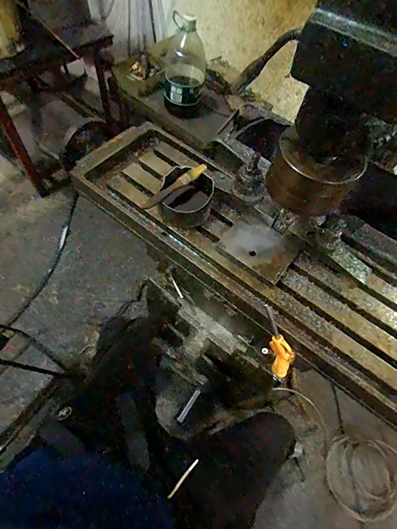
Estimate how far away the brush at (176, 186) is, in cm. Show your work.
Opposite edges: (143, 209), (205, 165)
Real size across the view ≈ 14.0 cm
Size in the image = √((205 - 143)² + (209 - 165)²) = 76 px
Focal length ≈ 300 px
Distance from the camera = focal length × real size / size in the image = 300 × 14.0 / 76 = 55.3 cm
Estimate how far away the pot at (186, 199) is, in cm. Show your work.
Opposite edges: (184, 167), (184, 229)
Real size across the view ≈ 12.0 cm
Size in the image = 229 - 167 = 62 px
Distance from the camera = focal length × real size / size in the image = 300 × 12.0 / 62 = 58.1 cm
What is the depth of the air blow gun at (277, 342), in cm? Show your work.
Opposite edges: (270, 307), (277, 380)
Real size across the view ≈ 13.1 cm
Size in the image = √((277 - 270)² + (380 - 307)²) = 73 px
Distance from the camera = focal length × real size / size in the image = 300 × 13.1 / 73 = 53.8 cm
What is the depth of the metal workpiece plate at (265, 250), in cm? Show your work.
Opposite edges: (231, 226), (291, 262)
Real size across the view ≈ 13.1 cm
Size in the image = √((291 - 231)² + (262 - 226)²) = 70 px
Distance from the camera = focal length × real size / size in the image = 300 × 13.1 / 70 = 56.1 cm
